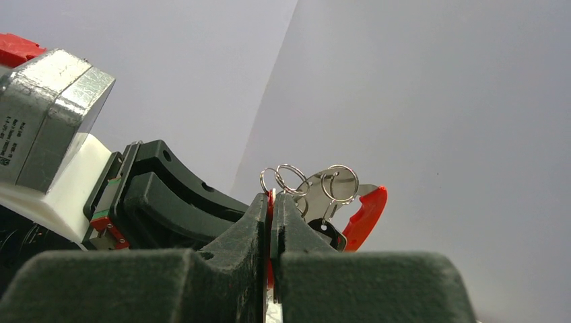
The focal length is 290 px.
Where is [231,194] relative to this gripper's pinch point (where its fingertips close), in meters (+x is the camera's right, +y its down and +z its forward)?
(-0.186, 0.089, 0.852)

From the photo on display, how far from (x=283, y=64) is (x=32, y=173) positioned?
2.794 feet

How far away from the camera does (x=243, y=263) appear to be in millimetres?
66

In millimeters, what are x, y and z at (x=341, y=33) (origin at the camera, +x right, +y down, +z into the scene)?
(146, -357, 795)

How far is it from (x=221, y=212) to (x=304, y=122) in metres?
0.691

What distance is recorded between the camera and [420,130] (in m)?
0.676

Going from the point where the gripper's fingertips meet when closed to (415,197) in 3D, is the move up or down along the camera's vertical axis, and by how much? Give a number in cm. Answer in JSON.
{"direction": "down", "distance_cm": 6.1}

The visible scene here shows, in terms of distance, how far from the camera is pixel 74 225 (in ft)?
0.406

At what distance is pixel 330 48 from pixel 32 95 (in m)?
0.803

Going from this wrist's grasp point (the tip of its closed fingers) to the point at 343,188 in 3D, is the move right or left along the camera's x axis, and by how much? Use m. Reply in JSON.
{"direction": "right", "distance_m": 0.041}

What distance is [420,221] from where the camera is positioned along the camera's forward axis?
67.1 cm

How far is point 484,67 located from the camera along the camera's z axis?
0.610 m

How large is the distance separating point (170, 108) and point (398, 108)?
1.804 ft

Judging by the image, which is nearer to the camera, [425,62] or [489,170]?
[489,170]

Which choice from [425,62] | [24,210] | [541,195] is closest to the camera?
[24,210]

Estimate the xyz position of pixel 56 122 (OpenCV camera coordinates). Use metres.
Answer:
(-0.079, -0.014, 0.099)

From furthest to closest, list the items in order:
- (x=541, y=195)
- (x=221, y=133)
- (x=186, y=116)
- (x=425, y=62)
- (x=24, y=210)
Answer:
(x=221, y=133)
(x=186, y=116)
(x=425, y=62)
(x=541, y=195)
(x=24, y=210)

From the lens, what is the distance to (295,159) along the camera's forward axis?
85.9cm

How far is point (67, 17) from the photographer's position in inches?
19.11

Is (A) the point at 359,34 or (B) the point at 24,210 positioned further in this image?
(A) the point at 359,34

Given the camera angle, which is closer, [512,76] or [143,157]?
[143,157]

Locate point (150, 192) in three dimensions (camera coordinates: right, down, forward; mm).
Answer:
(-64, 14, 135)

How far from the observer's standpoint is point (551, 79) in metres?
0.551

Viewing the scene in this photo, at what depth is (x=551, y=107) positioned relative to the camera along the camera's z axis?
551mm

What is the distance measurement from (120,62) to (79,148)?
0.540 m

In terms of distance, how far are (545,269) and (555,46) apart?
427 mm

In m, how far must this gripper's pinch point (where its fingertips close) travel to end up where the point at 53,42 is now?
0.557
